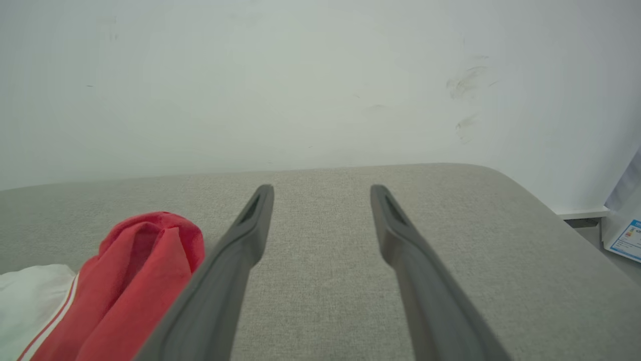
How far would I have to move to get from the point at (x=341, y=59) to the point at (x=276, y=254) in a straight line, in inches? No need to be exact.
My estimate is 16 inches.
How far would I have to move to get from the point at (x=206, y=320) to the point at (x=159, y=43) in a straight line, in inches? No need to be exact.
My estimate is 24 inches.
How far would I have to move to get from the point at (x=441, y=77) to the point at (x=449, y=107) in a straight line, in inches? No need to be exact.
My estimate is 3 inches.
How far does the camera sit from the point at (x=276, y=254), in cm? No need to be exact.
27 centimetres from the camera.
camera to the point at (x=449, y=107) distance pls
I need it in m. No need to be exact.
0.55 metres.
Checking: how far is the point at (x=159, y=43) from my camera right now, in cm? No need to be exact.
Around 48 centimetres.
